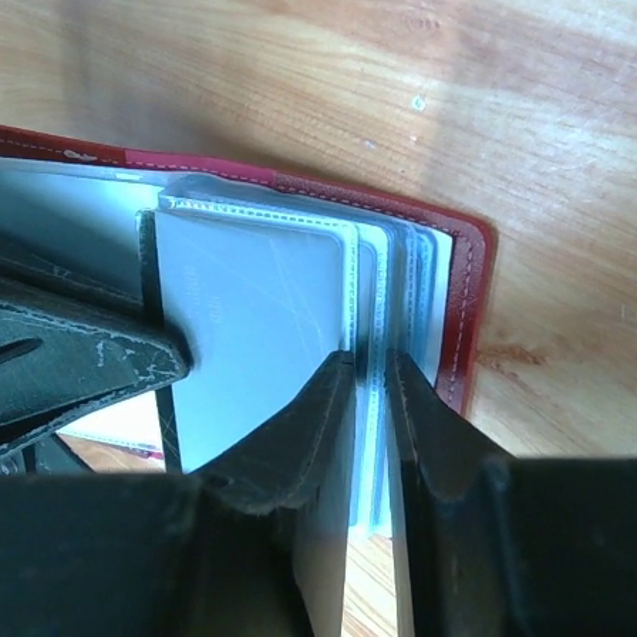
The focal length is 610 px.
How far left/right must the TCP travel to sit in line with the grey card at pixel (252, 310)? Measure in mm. left: 25 millimetres
